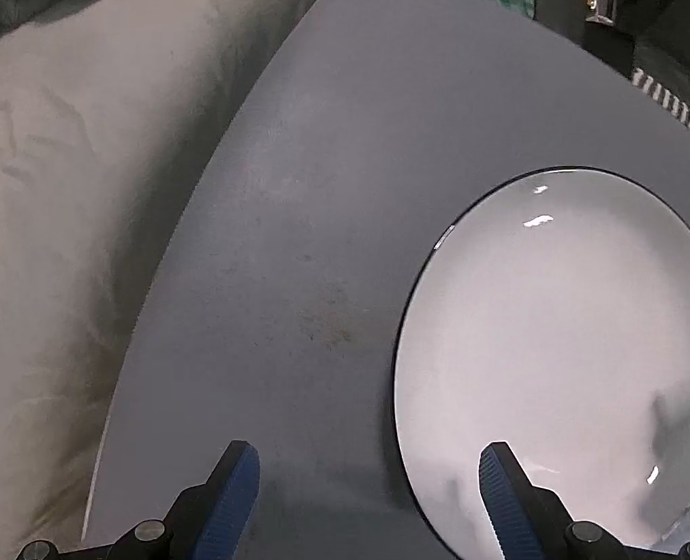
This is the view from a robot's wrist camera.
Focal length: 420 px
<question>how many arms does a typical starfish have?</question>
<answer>Five.</answer>
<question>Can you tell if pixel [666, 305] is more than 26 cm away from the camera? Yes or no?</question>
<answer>no</answer>
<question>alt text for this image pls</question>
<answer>A robot gripper over a grey table holding an empty white dish with a dark rim.</answer>
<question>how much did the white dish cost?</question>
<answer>Can't tell from a photo.</answer>
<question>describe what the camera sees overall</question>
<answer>A shiny white dish with a thin dark rim sits on a grey surface with a curved edge, cut off by the right side of the frame. Two gripper fingers with blue pads reach in from the bottom, and beige fabric fills the left side. There's a faint brownish stain on the surface and some dark clutter in the top right corner.</answer>
